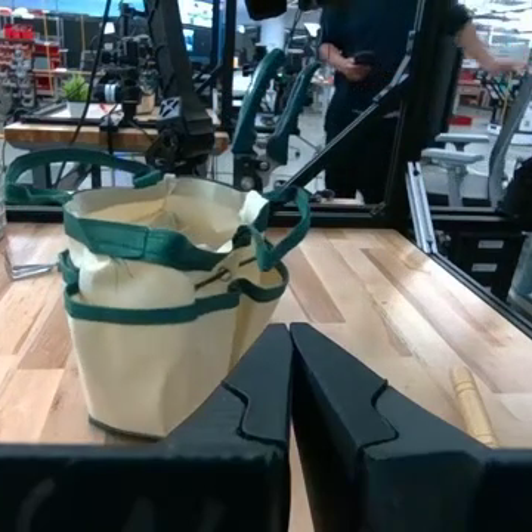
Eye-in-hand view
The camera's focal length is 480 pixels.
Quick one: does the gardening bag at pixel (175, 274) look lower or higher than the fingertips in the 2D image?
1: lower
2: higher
2: higher
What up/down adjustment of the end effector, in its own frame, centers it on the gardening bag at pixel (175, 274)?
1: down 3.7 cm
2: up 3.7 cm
1: down 3.7 cm
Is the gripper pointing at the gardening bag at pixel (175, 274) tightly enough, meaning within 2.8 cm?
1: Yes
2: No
2: No
